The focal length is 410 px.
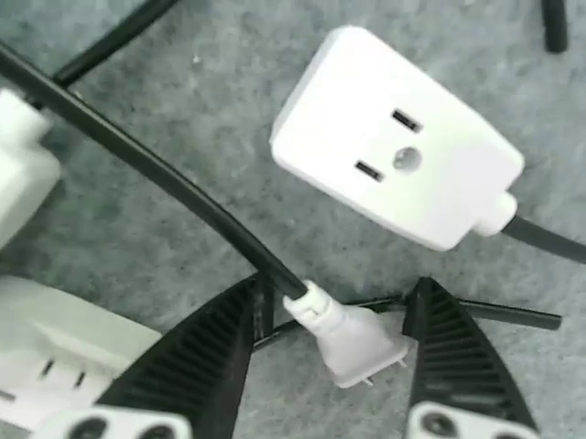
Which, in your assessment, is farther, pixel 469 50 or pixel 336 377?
pixel 336 377

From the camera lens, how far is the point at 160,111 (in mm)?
92

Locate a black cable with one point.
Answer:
(157, 165)

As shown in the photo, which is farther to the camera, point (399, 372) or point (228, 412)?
point (399, 372)

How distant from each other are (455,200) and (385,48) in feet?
0.11

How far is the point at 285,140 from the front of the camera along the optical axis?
78mm

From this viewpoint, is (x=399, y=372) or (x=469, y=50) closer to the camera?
(x=469, y=50)

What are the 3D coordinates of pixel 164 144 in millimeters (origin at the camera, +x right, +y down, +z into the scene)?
(-32, -17, 95)

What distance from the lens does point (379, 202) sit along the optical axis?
0.08 metres

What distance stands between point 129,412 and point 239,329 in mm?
35

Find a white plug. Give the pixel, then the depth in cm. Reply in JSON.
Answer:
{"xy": [356, 346], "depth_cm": 11.1}

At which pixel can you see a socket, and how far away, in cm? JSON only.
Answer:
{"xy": [394, 175], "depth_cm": 8.2}

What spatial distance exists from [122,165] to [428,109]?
0.07 meters

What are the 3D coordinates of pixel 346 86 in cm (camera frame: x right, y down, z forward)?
(0.8, -2.4, 7.4)

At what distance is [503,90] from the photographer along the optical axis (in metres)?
0.10

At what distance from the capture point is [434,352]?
0.301 ft

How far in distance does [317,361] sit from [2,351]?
0.08m

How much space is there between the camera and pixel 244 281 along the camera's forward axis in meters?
0.11

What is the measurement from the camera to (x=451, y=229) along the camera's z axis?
0.09 m

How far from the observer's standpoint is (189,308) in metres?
0.11
